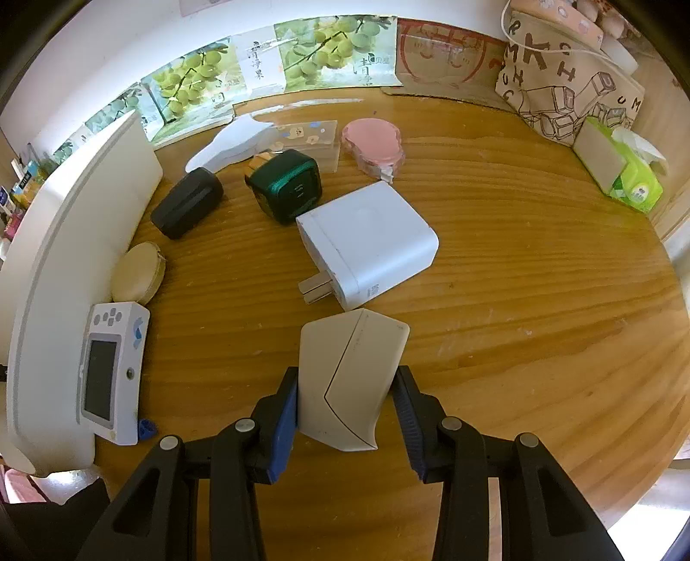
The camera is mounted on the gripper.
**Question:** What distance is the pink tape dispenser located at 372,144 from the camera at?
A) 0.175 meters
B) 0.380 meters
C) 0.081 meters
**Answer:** A

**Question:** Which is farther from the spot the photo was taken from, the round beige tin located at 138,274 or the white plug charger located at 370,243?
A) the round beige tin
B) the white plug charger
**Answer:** A

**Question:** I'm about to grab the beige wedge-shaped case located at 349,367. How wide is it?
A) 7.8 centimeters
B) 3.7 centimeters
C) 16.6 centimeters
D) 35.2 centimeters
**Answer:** B

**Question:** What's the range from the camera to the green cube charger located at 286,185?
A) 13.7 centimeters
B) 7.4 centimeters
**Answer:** A

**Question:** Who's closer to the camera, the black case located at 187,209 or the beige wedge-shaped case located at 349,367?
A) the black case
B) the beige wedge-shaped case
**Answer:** B

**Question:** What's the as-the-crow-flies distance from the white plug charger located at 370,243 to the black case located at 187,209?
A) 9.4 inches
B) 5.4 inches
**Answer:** B

